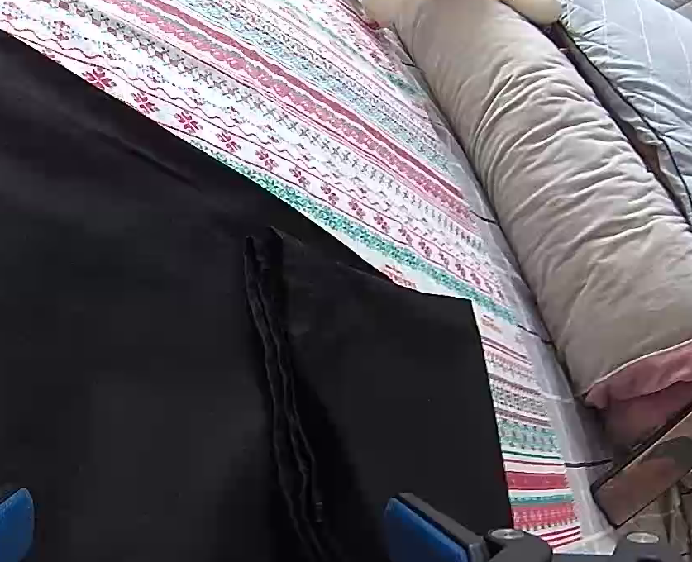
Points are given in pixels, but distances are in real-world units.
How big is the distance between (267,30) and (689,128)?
1.574ft

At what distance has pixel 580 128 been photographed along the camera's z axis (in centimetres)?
63.5

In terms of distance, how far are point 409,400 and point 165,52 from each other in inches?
9.28

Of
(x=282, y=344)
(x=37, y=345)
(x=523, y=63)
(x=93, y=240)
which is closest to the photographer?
(x=37, y=345)

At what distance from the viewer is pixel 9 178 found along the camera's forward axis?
0.190m

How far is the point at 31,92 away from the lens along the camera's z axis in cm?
21.8

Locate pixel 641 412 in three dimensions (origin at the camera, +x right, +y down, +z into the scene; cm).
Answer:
(29.4, 11.5, 54.7)

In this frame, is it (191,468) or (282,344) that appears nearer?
(191,468)

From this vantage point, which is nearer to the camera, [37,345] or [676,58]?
[37,345]

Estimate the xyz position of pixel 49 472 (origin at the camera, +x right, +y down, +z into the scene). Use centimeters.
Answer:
(-7.8, 5.0, 14.6)

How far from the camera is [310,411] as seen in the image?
0.783ft

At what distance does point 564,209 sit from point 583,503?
28.0 centimetres

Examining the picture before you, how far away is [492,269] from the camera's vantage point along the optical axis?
587mm

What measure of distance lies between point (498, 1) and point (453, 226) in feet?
1.391

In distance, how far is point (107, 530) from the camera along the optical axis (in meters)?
0.150

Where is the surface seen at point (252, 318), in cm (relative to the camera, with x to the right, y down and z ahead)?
(-3.7, 1.5, 24.6)

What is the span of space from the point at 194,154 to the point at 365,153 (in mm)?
221

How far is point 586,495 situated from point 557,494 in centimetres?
8.3

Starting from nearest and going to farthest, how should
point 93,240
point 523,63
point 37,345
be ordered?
1. point 37,345
2. point 93,240
3. point 523,63

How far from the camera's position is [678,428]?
0.506 metres

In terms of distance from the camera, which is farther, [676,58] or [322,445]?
[676,58]

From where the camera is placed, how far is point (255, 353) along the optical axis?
0.775ft

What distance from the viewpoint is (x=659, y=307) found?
1.722 ft
